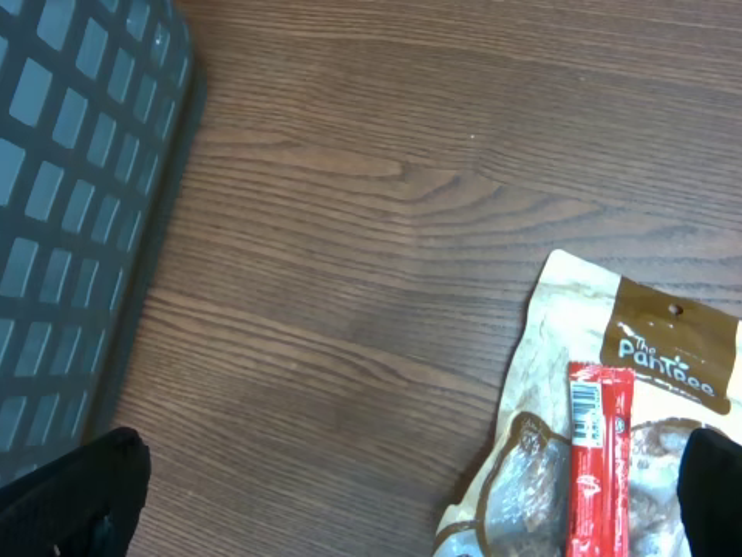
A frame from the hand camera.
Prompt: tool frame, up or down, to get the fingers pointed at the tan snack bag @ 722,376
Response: down

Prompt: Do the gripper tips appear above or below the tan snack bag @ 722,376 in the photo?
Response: below

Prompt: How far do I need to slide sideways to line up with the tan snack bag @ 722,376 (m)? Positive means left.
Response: -0.171

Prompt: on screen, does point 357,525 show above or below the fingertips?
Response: below

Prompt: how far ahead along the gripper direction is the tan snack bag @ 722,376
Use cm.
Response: 15.0

